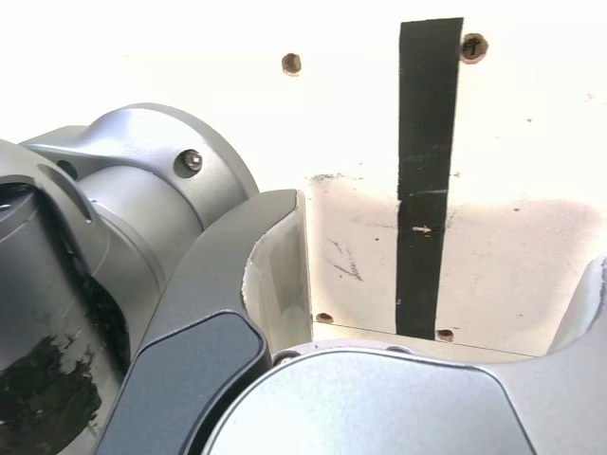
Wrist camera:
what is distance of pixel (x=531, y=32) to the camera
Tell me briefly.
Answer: Somewhere near 11.5 cm.
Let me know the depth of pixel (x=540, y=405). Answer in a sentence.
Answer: It's about 5.3 cm away.
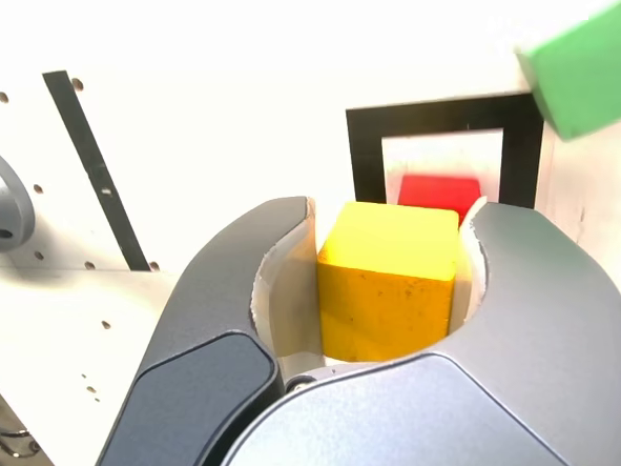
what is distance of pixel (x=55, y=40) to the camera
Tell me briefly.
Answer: Somewhere near 24.7 cm.
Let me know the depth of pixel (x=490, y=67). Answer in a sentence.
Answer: It's about 19.3 cm away.
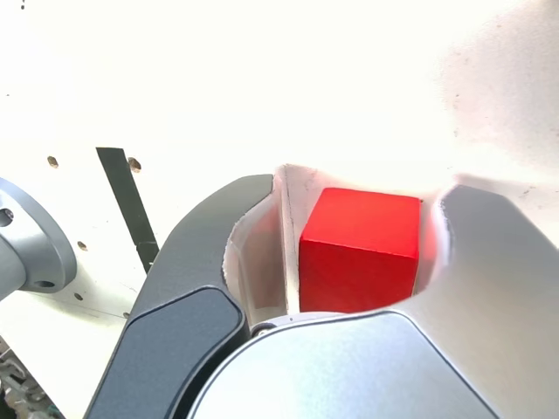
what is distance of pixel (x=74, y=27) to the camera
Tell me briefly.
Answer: Somewhere near 15.3 cm.
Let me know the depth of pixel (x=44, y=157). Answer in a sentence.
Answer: It's about 20.8 cm away.
